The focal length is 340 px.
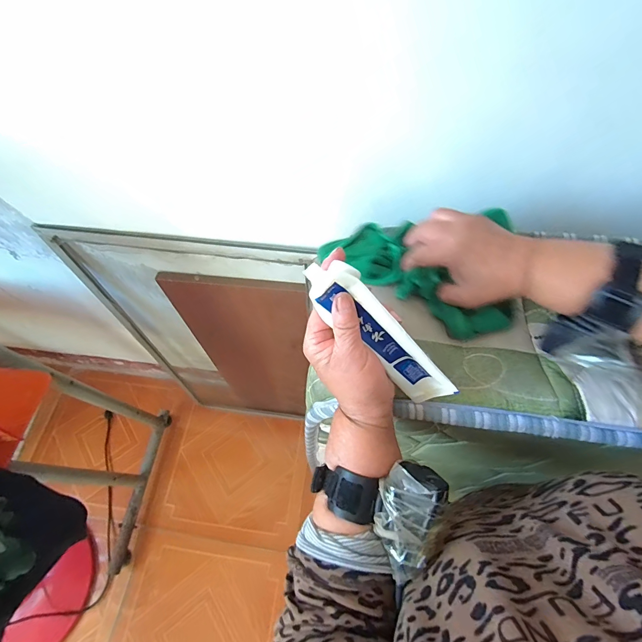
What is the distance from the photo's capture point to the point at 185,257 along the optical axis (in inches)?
22.65

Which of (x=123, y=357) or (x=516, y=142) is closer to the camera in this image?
(x=516, y=142)

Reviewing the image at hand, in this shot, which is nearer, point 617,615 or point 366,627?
point 617,615

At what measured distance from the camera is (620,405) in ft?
0.99

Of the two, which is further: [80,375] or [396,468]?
[80,375]

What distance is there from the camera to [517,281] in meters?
0.30

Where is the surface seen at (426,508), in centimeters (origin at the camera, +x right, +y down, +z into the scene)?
(7.6, 13.5, 24.8)

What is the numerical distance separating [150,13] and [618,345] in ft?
2.73

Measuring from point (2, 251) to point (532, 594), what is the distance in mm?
930

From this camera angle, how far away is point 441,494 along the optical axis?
0.812 feet

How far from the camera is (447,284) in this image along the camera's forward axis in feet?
1.10

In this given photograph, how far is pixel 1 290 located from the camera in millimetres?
849

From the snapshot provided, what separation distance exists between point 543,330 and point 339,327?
0.721 feet

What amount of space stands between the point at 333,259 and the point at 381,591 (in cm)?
26.3

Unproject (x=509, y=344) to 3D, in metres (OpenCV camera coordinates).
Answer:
(0.185, 0.023, 0.338)

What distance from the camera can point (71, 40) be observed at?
0.53 meters

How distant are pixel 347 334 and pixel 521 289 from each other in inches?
6.43

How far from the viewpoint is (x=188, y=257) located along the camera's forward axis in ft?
1.88

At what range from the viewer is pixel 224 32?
0.66 meters

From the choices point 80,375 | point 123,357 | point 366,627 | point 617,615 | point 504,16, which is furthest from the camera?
point 80,375

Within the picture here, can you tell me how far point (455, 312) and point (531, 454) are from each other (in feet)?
0.73

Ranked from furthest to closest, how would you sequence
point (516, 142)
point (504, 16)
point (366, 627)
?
point (516, 142) > point (504, 16) > point (366, 627)

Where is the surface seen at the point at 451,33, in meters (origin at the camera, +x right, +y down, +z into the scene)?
(0.246, -0.541, 0.649)
